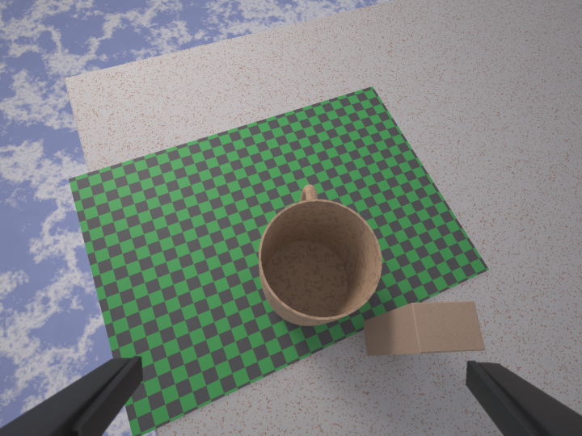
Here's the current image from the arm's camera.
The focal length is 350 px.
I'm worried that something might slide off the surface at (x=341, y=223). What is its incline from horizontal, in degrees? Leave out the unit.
89
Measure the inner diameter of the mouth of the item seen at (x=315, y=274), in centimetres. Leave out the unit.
9.0
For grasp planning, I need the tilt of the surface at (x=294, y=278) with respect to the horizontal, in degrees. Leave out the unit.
0
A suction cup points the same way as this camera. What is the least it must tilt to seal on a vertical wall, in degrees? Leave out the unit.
68
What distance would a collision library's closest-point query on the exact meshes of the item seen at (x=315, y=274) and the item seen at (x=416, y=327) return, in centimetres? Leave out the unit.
2.1
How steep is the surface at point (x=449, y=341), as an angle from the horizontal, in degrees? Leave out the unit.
0
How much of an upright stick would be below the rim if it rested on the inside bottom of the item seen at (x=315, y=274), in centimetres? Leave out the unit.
8.9
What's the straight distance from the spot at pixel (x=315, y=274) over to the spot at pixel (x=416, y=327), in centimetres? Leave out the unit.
13.6
